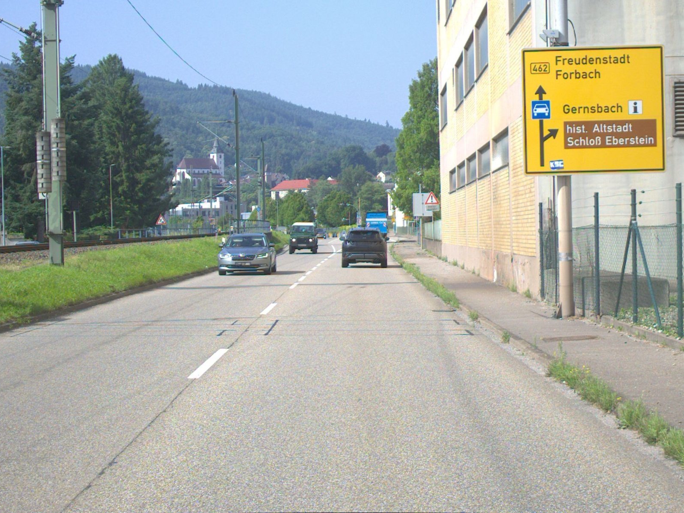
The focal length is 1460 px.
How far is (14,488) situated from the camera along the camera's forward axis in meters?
9.00

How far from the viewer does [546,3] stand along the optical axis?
28.5 m

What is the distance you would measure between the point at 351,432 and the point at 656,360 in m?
6.01

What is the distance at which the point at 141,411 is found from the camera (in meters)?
12.9

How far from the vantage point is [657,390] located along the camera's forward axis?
13346mm

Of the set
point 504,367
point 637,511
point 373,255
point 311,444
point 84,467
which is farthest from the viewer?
point 373,255

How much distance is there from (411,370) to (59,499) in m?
8.25

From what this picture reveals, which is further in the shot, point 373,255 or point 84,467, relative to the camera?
point 373,255

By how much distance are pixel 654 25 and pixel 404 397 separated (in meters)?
16.3

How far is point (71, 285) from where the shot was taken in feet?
99.6

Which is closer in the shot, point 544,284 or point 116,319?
point 116,319

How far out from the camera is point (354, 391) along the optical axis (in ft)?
47.4

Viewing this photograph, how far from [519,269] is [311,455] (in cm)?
2546

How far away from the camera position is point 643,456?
1028cm

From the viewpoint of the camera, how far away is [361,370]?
54.4ft

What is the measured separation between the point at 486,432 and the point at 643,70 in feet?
41.5

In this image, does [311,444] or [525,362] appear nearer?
[311,444]

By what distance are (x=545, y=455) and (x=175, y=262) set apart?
38.4 m

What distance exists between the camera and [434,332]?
22573mm

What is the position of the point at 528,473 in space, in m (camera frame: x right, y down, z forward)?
(1.22, 1.41, 9.62)

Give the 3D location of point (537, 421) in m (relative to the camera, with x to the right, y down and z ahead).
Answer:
(1.62, 1.36, 12.18)

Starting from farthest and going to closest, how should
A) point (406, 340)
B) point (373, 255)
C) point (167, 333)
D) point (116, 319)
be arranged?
1. point (373, 255)
2. point (116, 319)
3. point (167, 333)
4. point (406, 340)

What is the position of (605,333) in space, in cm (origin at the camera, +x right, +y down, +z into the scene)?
(370, 107, 2057)
